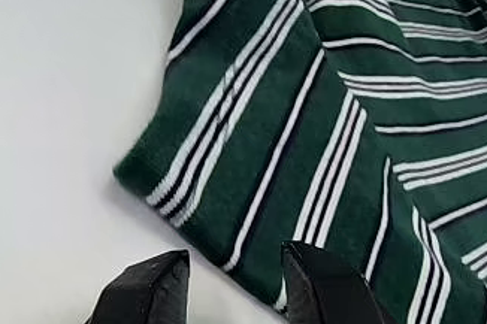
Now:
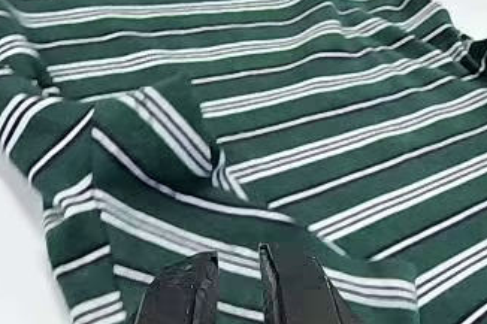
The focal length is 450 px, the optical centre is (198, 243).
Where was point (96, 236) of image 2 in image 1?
moved
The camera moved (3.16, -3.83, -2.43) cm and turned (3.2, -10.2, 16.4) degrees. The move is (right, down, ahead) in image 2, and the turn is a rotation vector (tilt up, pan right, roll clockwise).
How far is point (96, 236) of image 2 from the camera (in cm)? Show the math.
Match in image 1: it moved, so can't triangulate
Estimated depth: about 16.1 cm
